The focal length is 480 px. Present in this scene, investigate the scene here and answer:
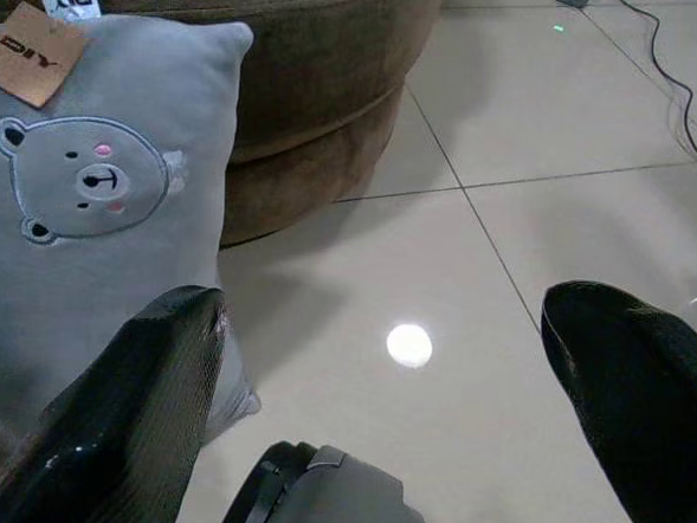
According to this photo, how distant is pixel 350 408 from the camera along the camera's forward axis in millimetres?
567

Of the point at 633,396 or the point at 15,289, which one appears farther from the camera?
the point at 15,289

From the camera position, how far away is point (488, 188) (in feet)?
2.709

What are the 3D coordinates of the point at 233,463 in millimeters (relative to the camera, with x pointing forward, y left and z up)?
(513, 123, -216)

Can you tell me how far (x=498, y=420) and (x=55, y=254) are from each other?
19.95 inches

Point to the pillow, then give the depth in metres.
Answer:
[75,217], 0.280 metres

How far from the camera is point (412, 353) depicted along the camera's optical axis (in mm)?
622

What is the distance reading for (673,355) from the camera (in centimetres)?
6.6

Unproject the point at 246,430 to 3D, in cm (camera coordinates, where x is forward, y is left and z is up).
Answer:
(53.5, 11.4, -18.8)

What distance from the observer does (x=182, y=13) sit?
0.346 m

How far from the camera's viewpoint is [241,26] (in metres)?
0.299

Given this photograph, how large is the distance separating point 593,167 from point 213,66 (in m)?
0.796

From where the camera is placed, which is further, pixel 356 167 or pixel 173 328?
pixel 356 167

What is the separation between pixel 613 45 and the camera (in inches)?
45.46

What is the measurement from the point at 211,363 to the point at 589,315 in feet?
0.233

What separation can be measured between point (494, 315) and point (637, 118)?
0.616 m

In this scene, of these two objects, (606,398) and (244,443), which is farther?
(244,443)

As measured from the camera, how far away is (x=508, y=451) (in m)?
0.567
